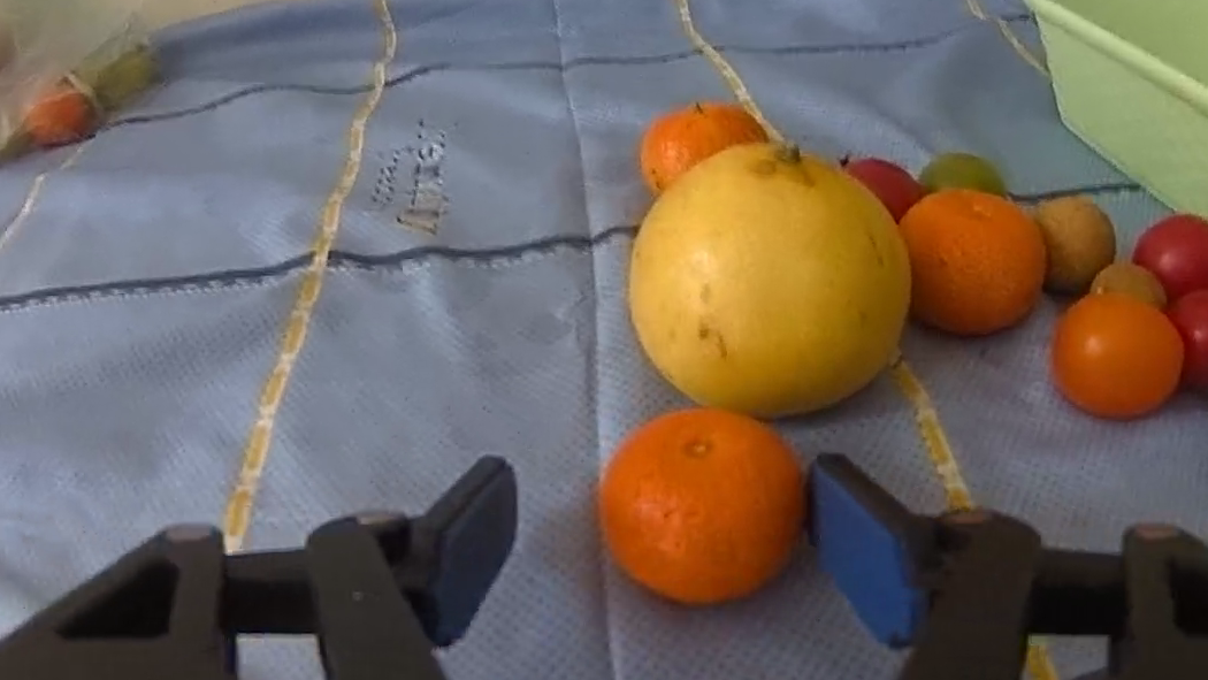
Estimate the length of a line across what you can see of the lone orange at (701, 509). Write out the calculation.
True size: about 3.7 cm
Endpoints: (701, 407), (701, 606)
Size in the image = 606 - 407 = 199 px
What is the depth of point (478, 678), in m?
0.141
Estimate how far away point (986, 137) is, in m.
0.309
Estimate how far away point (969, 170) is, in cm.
24.2
